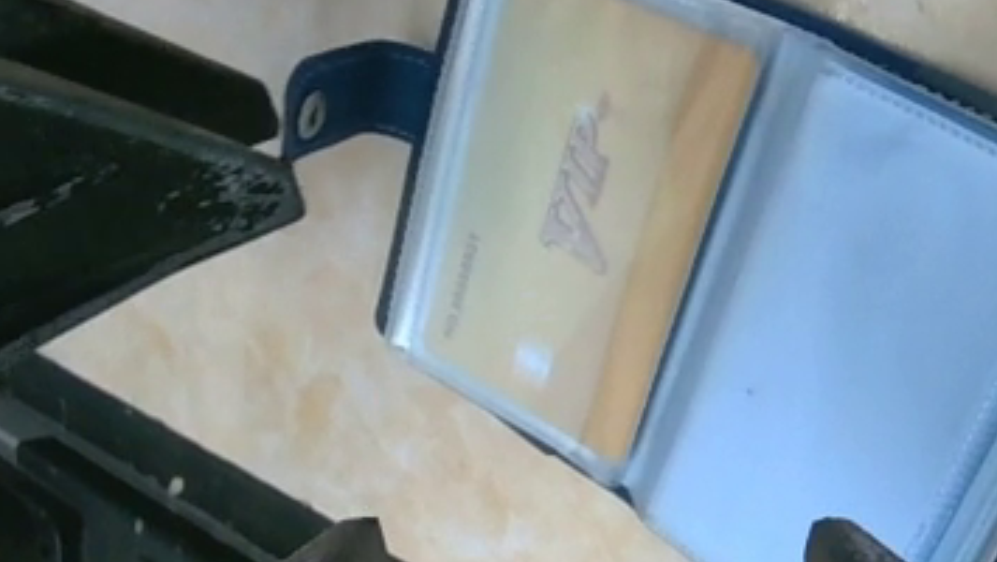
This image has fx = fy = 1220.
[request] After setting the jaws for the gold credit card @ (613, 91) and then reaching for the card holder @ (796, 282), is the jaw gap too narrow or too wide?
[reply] too narrow
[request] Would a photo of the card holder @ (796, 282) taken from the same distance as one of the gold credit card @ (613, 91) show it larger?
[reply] yes
